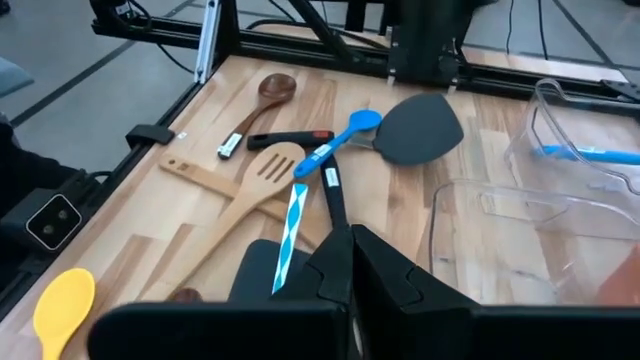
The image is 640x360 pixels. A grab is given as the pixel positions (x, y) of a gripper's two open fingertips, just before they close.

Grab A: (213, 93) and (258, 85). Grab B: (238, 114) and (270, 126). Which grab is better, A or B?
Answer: B

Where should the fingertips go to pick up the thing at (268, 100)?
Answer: [[247, 105], [273, 118]]

